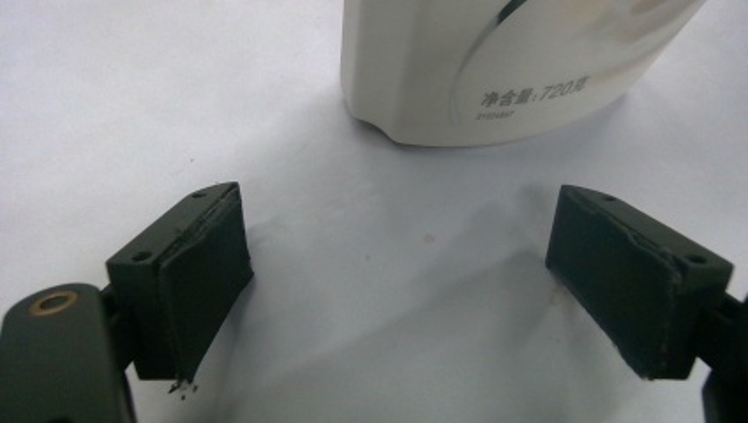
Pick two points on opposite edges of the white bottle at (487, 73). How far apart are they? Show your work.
Actual size ≈ 9.1 cm
Opposite edges: (343, 73), (641, 73)
Size in pixels = 641 - 343 = 298 px
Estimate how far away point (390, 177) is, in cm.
11.7
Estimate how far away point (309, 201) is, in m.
0.113
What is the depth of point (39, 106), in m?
0.125
